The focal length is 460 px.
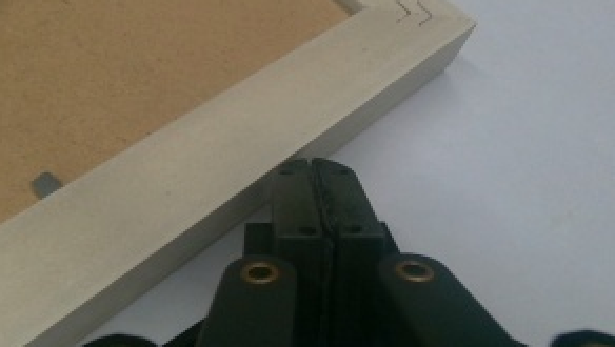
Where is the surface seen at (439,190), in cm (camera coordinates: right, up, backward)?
(3.5, -0.5, -12.7)

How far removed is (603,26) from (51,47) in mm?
188

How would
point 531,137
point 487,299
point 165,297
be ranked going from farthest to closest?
point 531,137, point 487,299, point 165,297

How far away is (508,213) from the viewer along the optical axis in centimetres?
12.8

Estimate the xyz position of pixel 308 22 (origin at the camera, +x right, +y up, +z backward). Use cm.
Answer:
(0.0, 4.5, -13.4)

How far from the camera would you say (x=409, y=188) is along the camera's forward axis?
0.125 meters

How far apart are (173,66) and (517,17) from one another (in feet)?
0.405

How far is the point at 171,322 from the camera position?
0.088 m

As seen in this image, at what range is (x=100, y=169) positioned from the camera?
3.52 inches

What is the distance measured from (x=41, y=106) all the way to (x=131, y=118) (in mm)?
22

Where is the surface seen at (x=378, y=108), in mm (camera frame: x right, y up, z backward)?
(18, 17, -118)

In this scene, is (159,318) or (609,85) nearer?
(159,318)

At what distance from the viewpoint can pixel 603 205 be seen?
137mm

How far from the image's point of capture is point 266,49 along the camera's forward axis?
4.97 inches

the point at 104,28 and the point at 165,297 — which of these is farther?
the point at 104,28

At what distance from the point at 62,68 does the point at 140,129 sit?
0.030 m

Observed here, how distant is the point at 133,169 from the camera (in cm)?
9.0

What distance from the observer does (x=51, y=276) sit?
7.9 centimetres

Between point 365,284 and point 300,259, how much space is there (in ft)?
0.036

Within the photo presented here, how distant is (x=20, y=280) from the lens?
0.256 feet

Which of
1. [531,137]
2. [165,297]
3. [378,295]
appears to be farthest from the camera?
[531,137]

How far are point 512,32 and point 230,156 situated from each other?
4.73 inches

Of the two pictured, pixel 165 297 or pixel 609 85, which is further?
pixel 609 85
